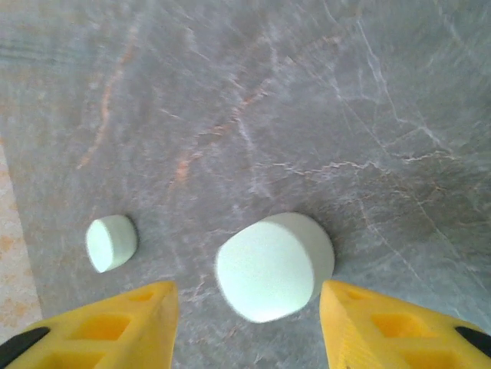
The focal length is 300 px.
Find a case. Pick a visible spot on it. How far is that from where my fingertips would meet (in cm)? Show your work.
Where the fingertips would meet: at (249, 295), depth ≈ 9.3 cm
Case: at (275, 266), depth ≈ 12.2 cm
Forward = object depth − fingertip depth = 12.2 − 9.3 = 2.9 cm
Right of the fingertips ≈ 1.0 cm
Down from the fingertips ≈ -0.1 cm
Distance = √(forward² + right² + down²) = √(2.9² + 1.0² + (-0.1)²) = 3.1 cm
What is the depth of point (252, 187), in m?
0.16
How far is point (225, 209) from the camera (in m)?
0.17
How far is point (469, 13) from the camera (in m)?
0.09
